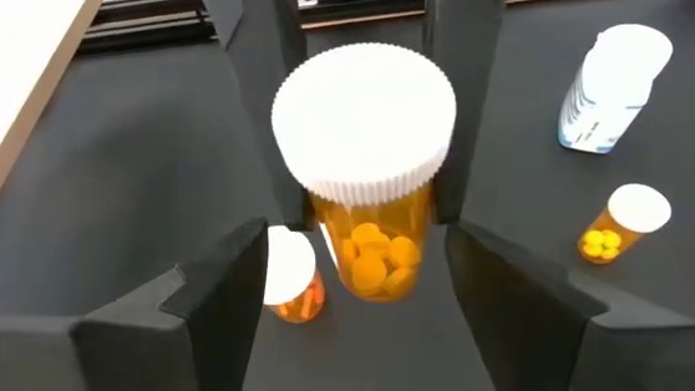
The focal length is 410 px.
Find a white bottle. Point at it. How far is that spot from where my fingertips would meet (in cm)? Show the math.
Where the fingertips would meet: pixel (356, 242), depth ≈ 11.0 cm
White bottle: pixel (612, 90), depth ≈ 25.9 cm
Forward = object depth − fingertip depth = 25.9 − 11.0 = 14.9 cm
Right of the fingertips ≈ 18.0 cm
Down from the fingertips ≈ -7.2 cm
Total distance = √(forward² + right² + down²) = √(14.9² + 18.0² + (-7.2)²) = 24.5 cm
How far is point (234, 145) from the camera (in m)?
0.37
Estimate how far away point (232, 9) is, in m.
0.08
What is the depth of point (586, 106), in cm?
27.5
